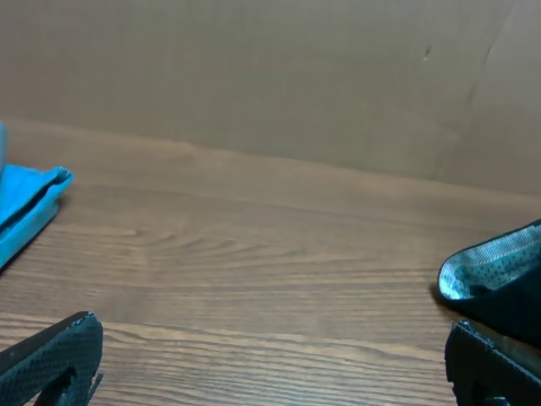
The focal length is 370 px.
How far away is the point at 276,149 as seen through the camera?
24.60 inches

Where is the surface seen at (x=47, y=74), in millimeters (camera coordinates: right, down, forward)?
(-331, -190, 546)

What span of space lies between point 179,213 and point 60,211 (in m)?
0.12

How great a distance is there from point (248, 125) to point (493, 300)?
42.0 cm

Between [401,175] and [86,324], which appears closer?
[86,324]

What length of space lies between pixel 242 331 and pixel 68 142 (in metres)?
0.41

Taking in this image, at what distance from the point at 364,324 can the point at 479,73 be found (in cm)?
47.6

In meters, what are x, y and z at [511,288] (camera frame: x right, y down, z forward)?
(0.216, 0.076, 0.322)

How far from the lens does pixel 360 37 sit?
0.54m

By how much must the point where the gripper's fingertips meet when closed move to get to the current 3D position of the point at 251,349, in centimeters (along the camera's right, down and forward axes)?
(-1.5, 8.2, 19.4)

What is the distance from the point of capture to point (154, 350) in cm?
27.3

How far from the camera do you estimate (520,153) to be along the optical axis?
654 mm

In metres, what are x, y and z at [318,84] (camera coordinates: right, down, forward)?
(0.075, -0.186, 0.573)

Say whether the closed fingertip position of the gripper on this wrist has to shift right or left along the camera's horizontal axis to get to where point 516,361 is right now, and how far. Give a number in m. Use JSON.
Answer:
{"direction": "right", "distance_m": 0.047}

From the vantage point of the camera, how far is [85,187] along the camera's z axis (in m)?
0.44

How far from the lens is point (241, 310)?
32.1cm

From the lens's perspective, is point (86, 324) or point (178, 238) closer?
point (86, 324)

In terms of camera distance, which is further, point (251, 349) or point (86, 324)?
point (251, 349)

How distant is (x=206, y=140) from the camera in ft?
2.00

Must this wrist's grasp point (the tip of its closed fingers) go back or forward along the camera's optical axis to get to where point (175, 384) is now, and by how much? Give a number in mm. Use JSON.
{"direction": "forward", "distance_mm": 158}

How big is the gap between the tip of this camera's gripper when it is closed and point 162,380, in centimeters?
19.8

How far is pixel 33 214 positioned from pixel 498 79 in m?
0.68

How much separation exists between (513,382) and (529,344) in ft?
1.15

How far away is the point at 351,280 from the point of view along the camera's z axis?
38.2 centimetres

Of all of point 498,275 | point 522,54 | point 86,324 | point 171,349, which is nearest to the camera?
point 86,324

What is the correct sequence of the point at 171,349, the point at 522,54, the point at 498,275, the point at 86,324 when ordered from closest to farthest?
the point at 86,324
the point at 171,349
the point at 498,275
the point at 522,54

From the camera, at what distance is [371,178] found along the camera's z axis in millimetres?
620
